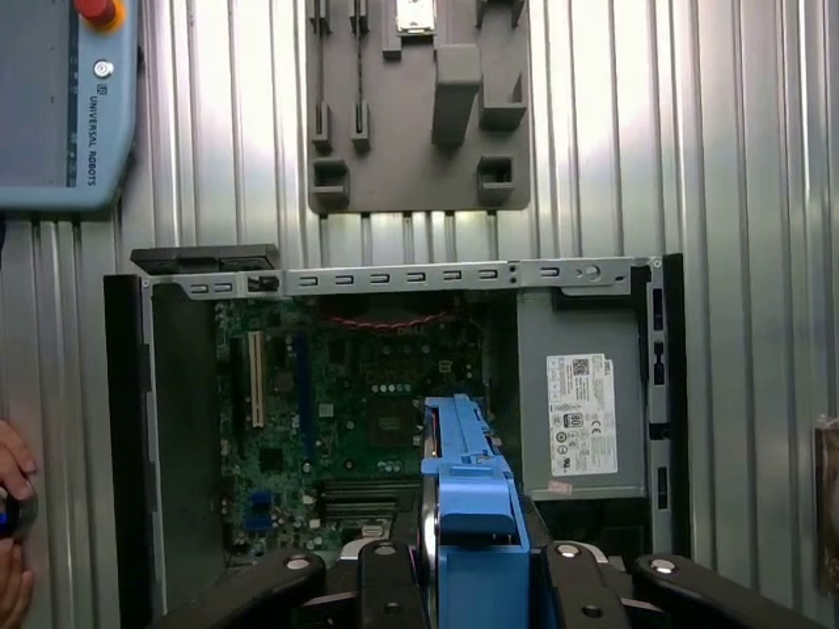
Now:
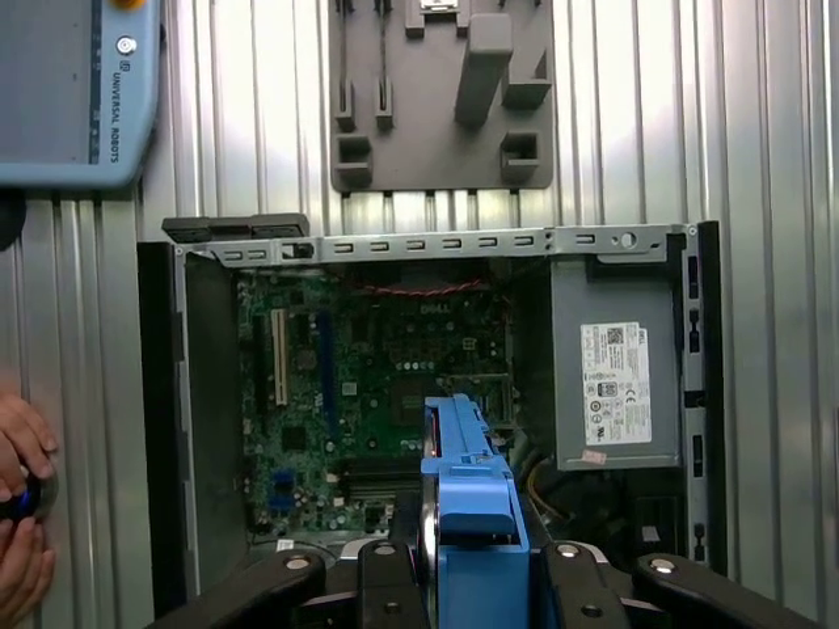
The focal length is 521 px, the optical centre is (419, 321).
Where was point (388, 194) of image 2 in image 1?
[366, 215]
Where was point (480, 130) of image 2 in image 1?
[457, 151]
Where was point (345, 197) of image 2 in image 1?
[323, 218]
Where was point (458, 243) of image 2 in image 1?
[422, 276]
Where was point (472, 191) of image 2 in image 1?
[449, 213]
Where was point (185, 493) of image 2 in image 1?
[152, 523]
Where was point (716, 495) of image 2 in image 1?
[680, 527]
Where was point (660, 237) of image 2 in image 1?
[624, 270]
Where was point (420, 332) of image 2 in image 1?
[396, 354]
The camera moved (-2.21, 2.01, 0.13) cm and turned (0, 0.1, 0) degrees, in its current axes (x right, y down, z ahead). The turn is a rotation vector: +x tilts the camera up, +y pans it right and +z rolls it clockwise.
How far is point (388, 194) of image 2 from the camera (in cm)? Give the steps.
Match in image 1: (366, 215)
Lens distortion: small
Corrected for the turn = (366, 215) rotated by (0, -0.1, 0) degrees = (365, 215)
Shift in x = 365 - 388 = -23 px
Pixels from centre = 365 - 419 = -54 px
Depth = (focal length * move right - pixels from centre * move ahead) / shift = (521 * (-2.21) - (-54) * 0.13) / (-23) = (-1151.41 - (-7.02)) / (-23) = -1144.39 / (-23) = 49.8 cm
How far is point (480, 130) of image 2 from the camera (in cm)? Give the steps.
Match in image 1: (457, 151)
Lens distortion: small
Corrected for the turn = (457, 151) rotated by (0, -0.1, 0) degrees = (456, 151)
Shift in x = 456 - 480 = -24 px
Pixels from centre = 456 - 419 = 37 px
Depth = (focal length * move right - pixels from centre * move ahead) / shift = (521 * (-2.21) - 37 * 0.13) / (-24) = (-1151.41 - 4.81) / (-24) = -1156.22 / (-24) = 48.2 cm
